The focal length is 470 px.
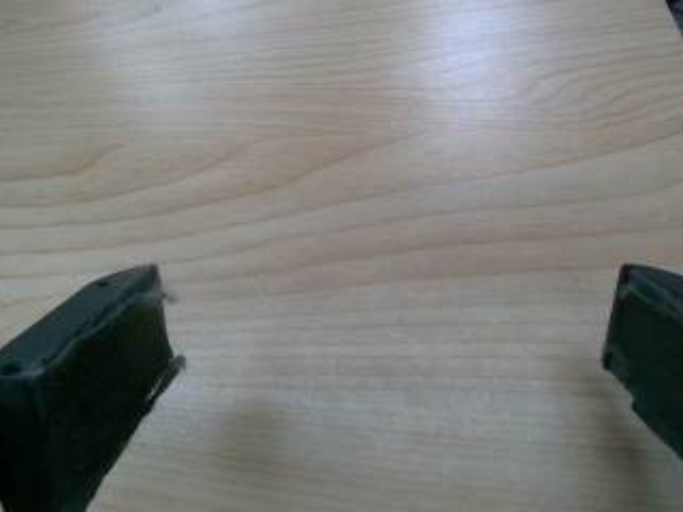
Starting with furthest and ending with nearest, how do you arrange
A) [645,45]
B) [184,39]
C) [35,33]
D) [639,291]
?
[35,33]
[184,39]
[645,45]
[639,291]

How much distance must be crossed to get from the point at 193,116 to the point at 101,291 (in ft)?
0.378

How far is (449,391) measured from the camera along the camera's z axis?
0.104 meters

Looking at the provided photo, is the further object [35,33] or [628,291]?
[35,33]

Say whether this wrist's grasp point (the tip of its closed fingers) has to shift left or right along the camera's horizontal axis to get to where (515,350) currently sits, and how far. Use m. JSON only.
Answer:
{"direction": "right", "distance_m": 0.030}

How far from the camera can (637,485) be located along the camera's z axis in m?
0.089

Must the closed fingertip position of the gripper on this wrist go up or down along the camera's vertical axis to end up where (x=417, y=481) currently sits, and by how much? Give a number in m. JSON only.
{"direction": "down", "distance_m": 0.040}

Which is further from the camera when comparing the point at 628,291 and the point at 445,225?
the point at 445,225

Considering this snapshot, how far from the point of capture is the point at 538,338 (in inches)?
4.22

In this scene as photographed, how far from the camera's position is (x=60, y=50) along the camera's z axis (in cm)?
21.7

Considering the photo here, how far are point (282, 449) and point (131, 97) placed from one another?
154 mm

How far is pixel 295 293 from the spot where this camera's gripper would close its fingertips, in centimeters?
2.5

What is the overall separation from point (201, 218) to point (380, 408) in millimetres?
80

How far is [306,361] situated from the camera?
4.44 inches

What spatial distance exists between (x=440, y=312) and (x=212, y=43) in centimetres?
15.8

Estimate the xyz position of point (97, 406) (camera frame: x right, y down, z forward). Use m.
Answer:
(-0.035, 0.022, 0.068)

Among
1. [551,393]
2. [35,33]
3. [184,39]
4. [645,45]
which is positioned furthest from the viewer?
[35,33]

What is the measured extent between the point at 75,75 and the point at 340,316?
0.562 feet

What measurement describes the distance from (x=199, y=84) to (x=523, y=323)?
0.150 meters

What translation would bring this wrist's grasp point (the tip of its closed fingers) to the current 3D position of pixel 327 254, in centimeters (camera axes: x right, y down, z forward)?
(-1.4, -0.7, 1.7)

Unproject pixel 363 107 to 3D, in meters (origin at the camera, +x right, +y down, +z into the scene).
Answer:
(0.008, -0.052, 0.162)

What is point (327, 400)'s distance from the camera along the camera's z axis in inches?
4.21

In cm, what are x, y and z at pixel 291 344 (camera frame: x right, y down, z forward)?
(-1.2, 2.2, 11.6)

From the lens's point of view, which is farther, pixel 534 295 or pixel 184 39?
pixel 184 39

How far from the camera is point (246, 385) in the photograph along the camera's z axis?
0.367 feet

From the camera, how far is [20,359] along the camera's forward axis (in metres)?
0.058

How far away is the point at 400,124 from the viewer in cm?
15.4
